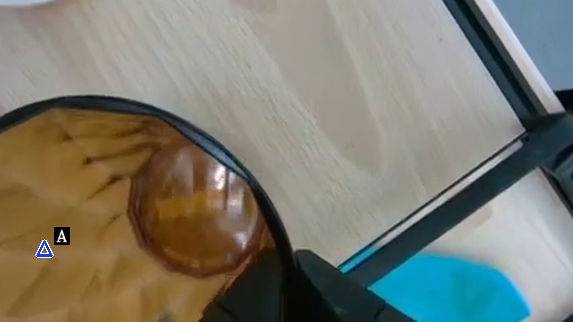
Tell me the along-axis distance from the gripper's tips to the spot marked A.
Something like 0.5 centimeters.
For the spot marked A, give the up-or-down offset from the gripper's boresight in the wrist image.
Jog 0.3 centimeters up.
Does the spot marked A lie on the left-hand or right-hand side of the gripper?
Going by the photo, left.
